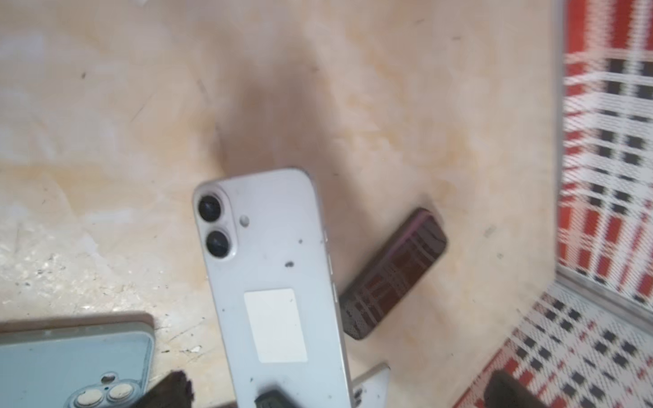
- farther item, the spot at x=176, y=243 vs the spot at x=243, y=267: spot at x=176, y=243
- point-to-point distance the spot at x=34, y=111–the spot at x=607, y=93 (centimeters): 58
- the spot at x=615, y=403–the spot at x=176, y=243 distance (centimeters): 81
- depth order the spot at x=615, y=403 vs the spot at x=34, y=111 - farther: spot at x=615, y=403
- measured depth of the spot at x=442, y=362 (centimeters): 51
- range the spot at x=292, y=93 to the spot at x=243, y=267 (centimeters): 11
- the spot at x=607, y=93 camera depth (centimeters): 40
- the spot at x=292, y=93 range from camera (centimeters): 21
